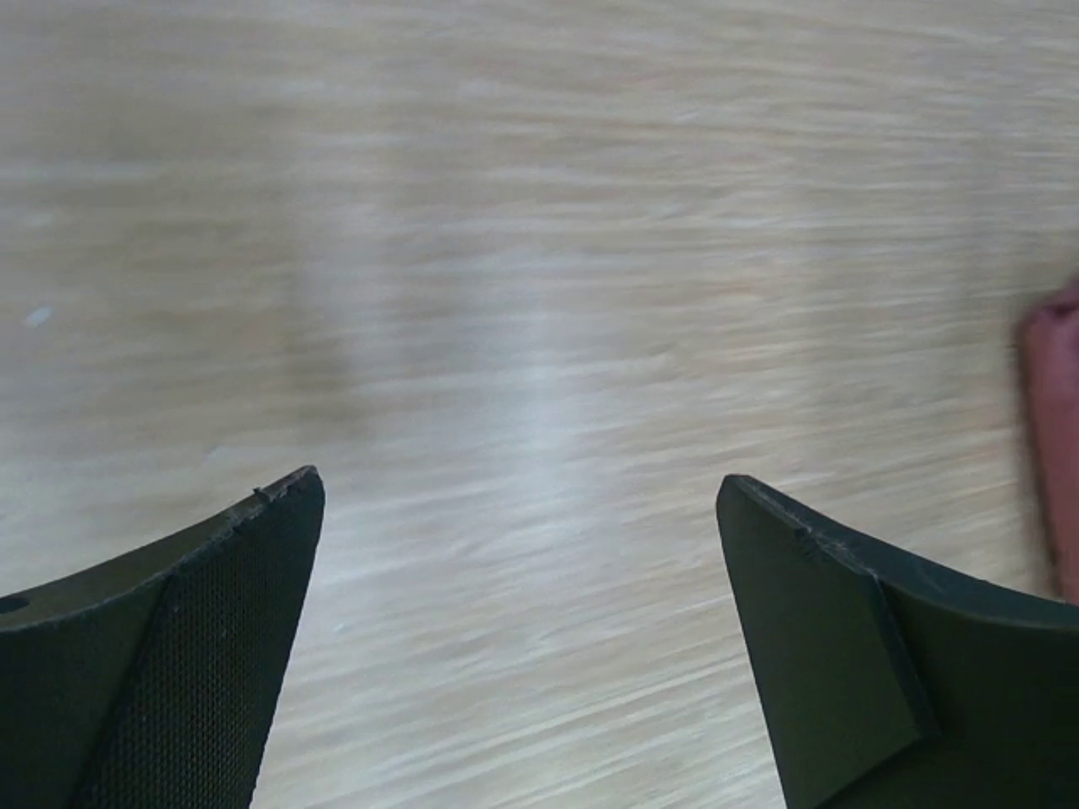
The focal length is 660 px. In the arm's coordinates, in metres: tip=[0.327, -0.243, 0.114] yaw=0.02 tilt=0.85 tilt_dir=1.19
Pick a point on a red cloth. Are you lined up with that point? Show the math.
Red cloth: at (1051, 327)
Going straight down, the gripper lands at: (418, 432)
Gap right in the image ≈ 0.336 m
Gap up in the image ≈ 0.039 m
Image right, in the arm's axes = (cos(yaw), sin(yaw)) = (cos(0.02), sin(0.02)) = (1.000, 0.020)
Image up, in the arm's axes = (-sin(yaw), cos(yaw)) = (-0.020, 1.000)
Move = gap right × image right + gap up × image up = 0.336 × (1.000, 0.020) + 0.039 × (-0.020, 1.000) = (0.335, 0.046) m
Goal = tip + move = (0.327, -0.243) + (0.335, 0.046) = (0.662, -0.197) m
Length of the move = √(0.335² + 0.046²) = 0.338 m
Lined up (within 0.02 m)? 0.338 ≥ 0.02, so no
